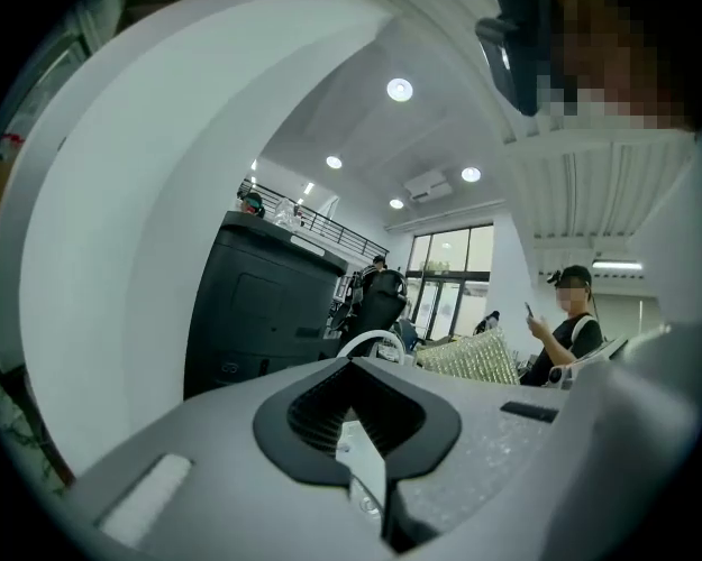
Is the camera more than 7 meters away from the point at [453, 274]?
no
What's the depth of the point at [420, 330] in this frame?
about 5.70 meters
Does the gap between the lens and the point at [449, 253] exceed 2.5 meters?
yes
How far away from the viewer does the point at [340, 237] sit?
about 6.21 meters
Figure out the depth difference between the point at [446, 130] and the closer point at [313, 260]
about 2.39 meters
Using depth, how far is the point at [420, 330] from the point at [446, 130]?
about 6.14 meters
What's the length of the vector from the point at [449, 253] to the point at [340, 237]?
about 4.08 meters
The point at [453, 274] from the point at [289, 184], distance?
about 6.39 meters
